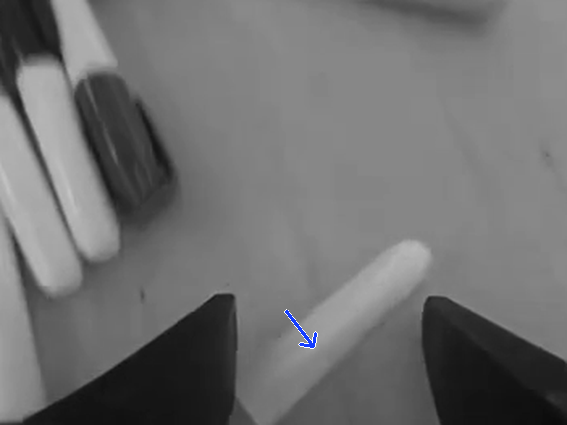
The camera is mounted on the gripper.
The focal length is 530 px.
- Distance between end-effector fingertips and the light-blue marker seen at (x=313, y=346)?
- approx 0.3 in
